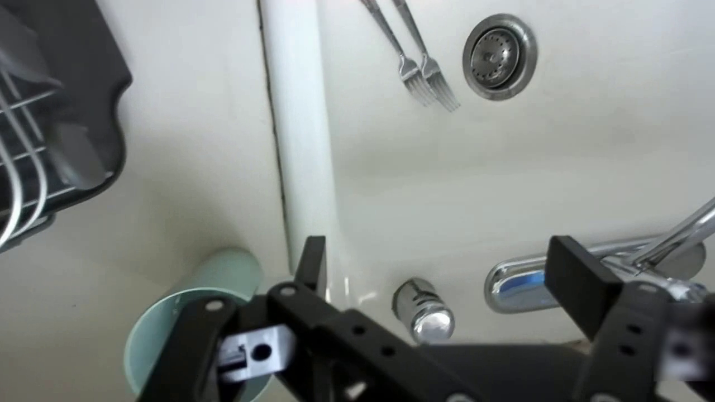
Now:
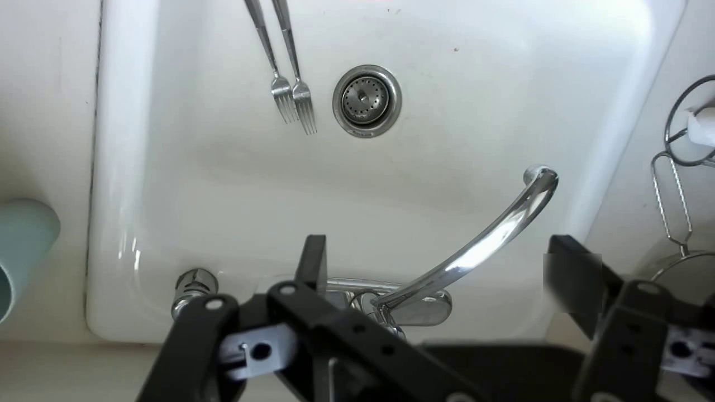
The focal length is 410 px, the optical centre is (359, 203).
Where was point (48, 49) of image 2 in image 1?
[215, 74]
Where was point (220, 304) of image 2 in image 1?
on the gripper
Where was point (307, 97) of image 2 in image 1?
[438, 72]
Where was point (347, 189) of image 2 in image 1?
[503, 161]
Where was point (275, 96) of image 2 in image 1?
[405, 82]
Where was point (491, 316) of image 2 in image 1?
out of view
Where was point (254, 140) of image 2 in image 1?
[395, 136]
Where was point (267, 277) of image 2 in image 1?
[486, 270]
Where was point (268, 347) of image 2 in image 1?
on the gripper
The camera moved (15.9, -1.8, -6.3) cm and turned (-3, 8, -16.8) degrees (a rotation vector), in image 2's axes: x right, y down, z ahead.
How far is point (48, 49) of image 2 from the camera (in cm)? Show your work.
Same point in image 1: (215, 74)
Lens distortion: small
With the camera's turn undone = (215, 74) rotated by (3, -8, 16.8) degrees = (195, -6)
Disparity in x = 195 − 48 = 147 px
Pixels from centre = 195 − 359 = -164 px
Depth = (focal length × move right − pixels from centre × move ahead) / disparity = (410 × 15.9 − (-164) × (-6.3)) / 147 = (6519 − 1033.2) / 147 = 5485.8 / 147 = 37.3 cm
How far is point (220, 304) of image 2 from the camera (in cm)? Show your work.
Same point in image 1: it moves with the camera, so can't triangulate
Depth by eye ≈ 10.7 cm
